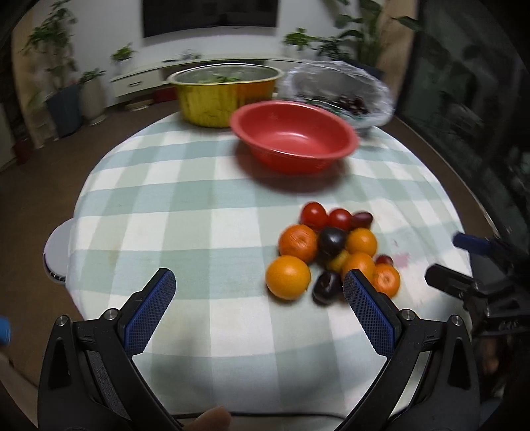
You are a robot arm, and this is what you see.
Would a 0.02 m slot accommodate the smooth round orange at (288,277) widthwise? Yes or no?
No.

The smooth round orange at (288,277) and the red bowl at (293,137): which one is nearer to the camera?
smooth round orange

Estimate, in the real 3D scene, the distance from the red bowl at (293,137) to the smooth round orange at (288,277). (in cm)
28.2

